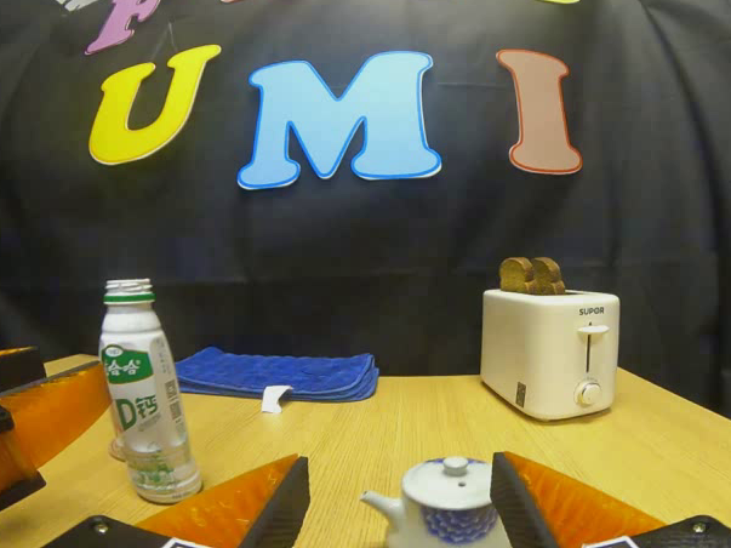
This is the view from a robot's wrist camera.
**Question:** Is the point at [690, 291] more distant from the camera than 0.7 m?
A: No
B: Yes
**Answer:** A

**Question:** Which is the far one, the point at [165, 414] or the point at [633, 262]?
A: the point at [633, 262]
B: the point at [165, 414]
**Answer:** A

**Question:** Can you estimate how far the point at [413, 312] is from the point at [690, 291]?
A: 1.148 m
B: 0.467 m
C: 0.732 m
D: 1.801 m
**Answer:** B

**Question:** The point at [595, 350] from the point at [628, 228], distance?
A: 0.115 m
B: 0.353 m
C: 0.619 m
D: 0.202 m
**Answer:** B

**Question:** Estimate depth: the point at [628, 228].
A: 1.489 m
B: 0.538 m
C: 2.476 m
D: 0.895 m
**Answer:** B

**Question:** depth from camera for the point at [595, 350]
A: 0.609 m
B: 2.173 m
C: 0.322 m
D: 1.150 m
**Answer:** C

